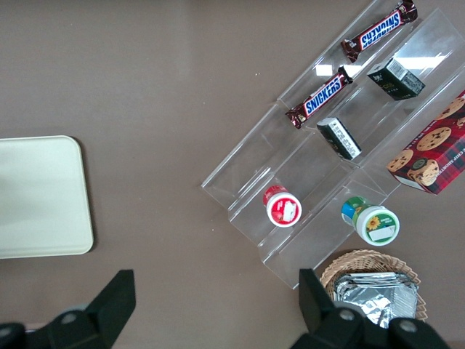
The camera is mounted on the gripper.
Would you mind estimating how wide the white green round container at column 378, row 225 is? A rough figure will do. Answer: From the image, the width of the white green round container at column 378, row 225 is estimated at 5 cm.
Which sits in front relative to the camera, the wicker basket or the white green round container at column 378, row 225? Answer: Comparing the wicker basket with the white green round container at column 378, row 225, the nearer to the camera is the white green round container.
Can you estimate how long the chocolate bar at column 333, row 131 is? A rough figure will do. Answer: Based on the photo, the length of the chocolate bar at column 333, row 131 is estimated at 8 cm.
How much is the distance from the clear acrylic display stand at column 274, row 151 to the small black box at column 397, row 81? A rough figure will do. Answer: The actual distance between the clear acrylic display stand at column 274, row 151 and the small black box at column 397, row 81 is close to 25 cm.
